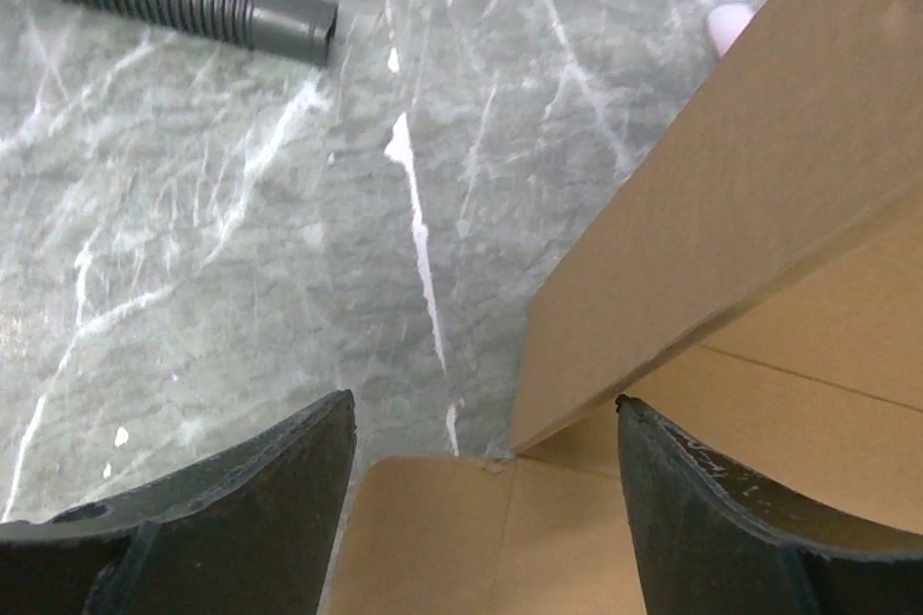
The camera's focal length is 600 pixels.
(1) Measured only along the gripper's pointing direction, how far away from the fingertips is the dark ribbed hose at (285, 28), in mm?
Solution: Approximately 132 mm.
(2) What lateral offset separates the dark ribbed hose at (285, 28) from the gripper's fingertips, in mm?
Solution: Left 73 mm.
